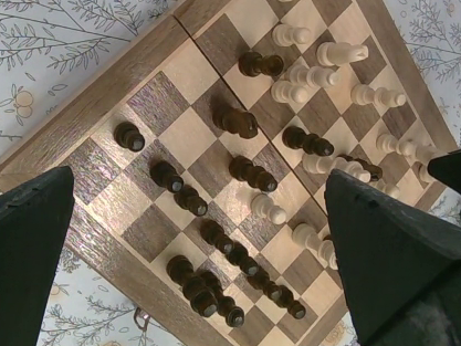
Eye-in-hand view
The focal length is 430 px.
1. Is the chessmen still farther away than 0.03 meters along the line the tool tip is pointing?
yes
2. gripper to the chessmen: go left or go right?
right
